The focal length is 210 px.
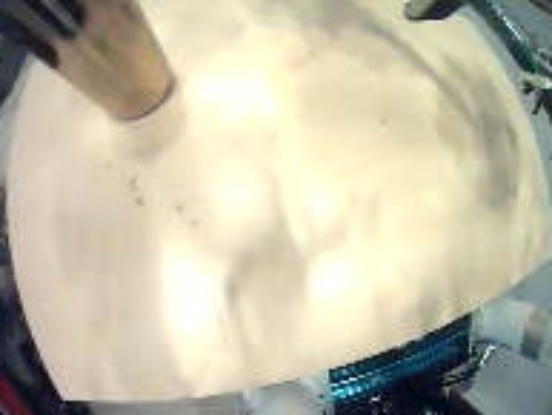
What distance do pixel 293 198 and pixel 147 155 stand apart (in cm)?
18.7

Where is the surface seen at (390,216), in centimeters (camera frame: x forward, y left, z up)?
(26.3, -14.8, -0.5)

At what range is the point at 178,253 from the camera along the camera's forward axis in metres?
0.231

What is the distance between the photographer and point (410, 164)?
10.94 inches

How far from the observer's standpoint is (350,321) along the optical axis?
0.782 ft

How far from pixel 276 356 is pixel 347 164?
25.8cm

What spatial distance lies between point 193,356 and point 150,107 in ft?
1.063

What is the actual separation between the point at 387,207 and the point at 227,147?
0.211m

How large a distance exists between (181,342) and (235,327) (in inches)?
2.94

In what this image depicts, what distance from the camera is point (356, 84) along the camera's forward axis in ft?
0.943

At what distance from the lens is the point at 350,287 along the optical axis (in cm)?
24.5

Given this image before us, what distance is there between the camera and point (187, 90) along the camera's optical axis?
26.2 cm

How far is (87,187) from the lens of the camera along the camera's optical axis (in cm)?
23.1

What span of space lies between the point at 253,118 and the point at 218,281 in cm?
20.1

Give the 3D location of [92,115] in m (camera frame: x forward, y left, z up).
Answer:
(0.246, 0.258, 0.154)

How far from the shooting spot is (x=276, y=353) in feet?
0.732

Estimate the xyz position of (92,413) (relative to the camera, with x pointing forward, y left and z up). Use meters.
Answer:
(0.645, 1.237, -1.250)

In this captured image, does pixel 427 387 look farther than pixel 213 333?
Yes

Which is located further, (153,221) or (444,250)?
(444,250)

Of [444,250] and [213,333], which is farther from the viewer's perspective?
[444,250]

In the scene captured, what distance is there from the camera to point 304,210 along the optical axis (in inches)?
9.94
